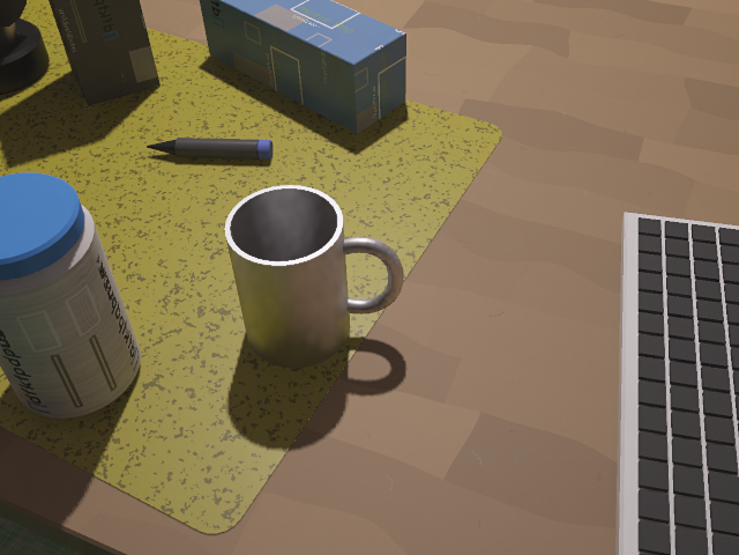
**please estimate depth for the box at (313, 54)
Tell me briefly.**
About 27.3 inches from the camera.

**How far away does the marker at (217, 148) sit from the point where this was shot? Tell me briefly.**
It's about 26.9 inches away.

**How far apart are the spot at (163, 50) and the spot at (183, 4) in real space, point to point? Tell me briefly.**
They're about 3.7 inches apart.

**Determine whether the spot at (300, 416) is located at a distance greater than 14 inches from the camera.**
Yes.

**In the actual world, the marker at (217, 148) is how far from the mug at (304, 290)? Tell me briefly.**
Looks like 9.6 inches.

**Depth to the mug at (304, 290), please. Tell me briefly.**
Maybe 19.3 inches.

